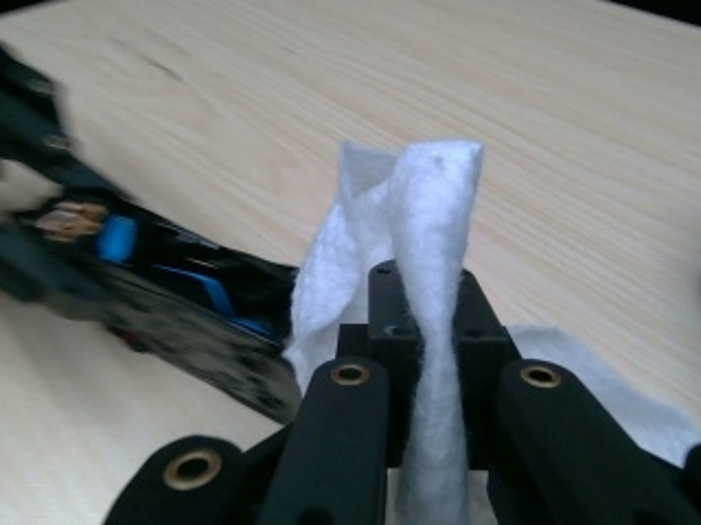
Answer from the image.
1. what is distance of the white wipe near [421, 285] to the camera
Report lengths in mm. Roughly is fine.
86 millimetres.
2. what is distance of the spot at [196, 329] to the camera
Report lengths in mm. Roughly is fine.
142 millimetres.
3. what is distance of the spot at [373, 407] to the camera
Report lengths in mm. Roughly is fine.
62 millimetres.
4. what is distance of the spot at [695, 31] to the camera
Report lengths in mm. Roughly is fine.
367 millimetres.
5. what is distance of the spot at [579, 88] to the camera
Report lengths in mm. Roughly is fine.
313 millimetres.
